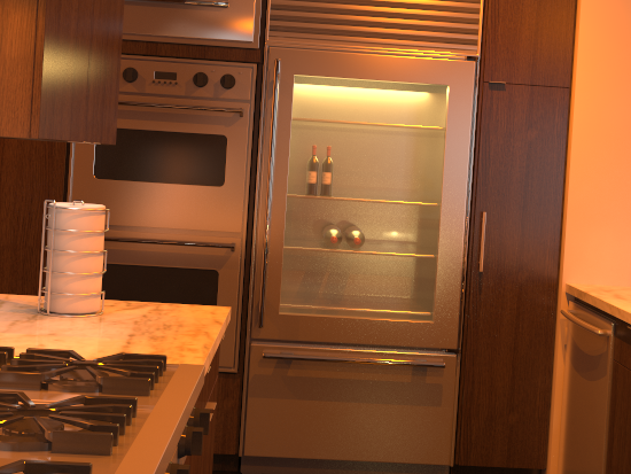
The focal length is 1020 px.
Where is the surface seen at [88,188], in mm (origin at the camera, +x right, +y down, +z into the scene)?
(-944, -203, 4284)

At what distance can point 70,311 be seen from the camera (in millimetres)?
2718

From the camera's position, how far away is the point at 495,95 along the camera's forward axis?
4.29 meters

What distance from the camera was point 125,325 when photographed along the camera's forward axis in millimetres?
2636

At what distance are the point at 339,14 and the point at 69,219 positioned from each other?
6.41ft

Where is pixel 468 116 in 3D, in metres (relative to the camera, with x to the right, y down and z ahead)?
(0.65, -0.51, 4.27)

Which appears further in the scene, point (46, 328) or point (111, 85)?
point (111, 85)

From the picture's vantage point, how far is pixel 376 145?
14.1 feet

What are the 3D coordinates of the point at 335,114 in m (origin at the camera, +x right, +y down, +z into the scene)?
(0.09, -0.52, 4.28)

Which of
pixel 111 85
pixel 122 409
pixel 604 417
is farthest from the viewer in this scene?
pixel 604 417

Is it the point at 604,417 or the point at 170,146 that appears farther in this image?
the point at 170,146

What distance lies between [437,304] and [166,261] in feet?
3.79

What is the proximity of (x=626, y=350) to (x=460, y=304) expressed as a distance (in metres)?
0.92

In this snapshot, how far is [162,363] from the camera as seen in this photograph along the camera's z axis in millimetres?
2067

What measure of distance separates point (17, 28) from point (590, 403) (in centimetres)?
269

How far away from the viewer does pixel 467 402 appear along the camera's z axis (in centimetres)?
438

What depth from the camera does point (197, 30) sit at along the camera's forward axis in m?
4.23

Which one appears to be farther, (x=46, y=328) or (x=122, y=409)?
(x=46, y=328)

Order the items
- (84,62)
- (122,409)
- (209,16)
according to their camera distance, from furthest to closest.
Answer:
1. (209,16)
2. (84,62)
3. (122,409)

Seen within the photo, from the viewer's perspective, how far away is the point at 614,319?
3784 mm

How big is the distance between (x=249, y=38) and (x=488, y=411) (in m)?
1.88

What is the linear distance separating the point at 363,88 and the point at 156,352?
2.23m

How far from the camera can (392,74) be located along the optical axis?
4248 millimetres
